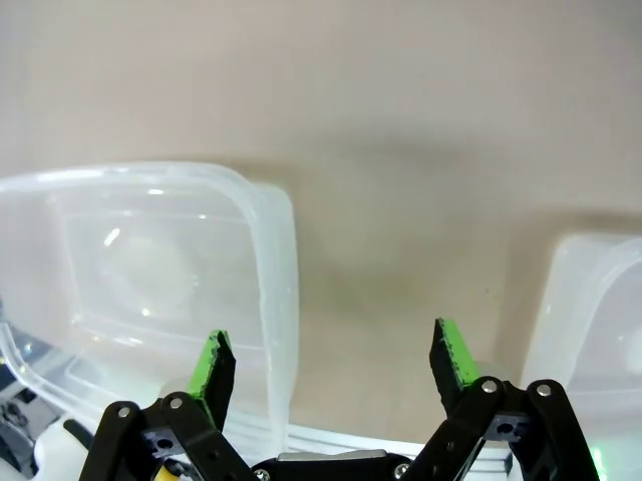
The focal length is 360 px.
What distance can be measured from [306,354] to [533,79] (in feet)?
0.87

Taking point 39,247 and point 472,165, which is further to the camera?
point 39,247

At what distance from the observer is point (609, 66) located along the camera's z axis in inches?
6.88

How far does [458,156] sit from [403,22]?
98 mm

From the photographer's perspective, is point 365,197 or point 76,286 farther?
point 76,286

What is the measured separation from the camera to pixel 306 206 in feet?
0.84

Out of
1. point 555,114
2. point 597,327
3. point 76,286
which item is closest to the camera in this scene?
point 555,114

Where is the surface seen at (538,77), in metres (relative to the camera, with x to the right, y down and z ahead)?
(0.143, -0.112, 0.193)

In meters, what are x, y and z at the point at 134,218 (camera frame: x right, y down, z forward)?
(-0.165, -0.025, 0.295)

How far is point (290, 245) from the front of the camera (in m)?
0.27

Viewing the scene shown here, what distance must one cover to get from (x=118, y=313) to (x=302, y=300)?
0.20m

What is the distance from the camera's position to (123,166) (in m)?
0.28

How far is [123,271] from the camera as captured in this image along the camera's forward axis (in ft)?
1.03

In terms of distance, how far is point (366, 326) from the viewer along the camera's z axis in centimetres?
27.0

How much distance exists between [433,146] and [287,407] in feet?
0.82

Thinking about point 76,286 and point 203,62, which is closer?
point 203,62

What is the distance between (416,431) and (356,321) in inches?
4.82

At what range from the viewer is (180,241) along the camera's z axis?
11.35 inches

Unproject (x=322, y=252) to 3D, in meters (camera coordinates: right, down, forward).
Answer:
(0.001, 0.003, 0.262)

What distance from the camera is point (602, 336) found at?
0.739 feet

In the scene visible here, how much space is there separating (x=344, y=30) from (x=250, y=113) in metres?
0.09

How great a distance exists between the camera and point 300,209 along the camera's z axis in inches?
10.13

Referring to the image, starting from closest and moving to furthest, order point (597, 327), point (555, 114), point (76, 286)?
point (555, 114)
point (597, 327)
point (76, 286)
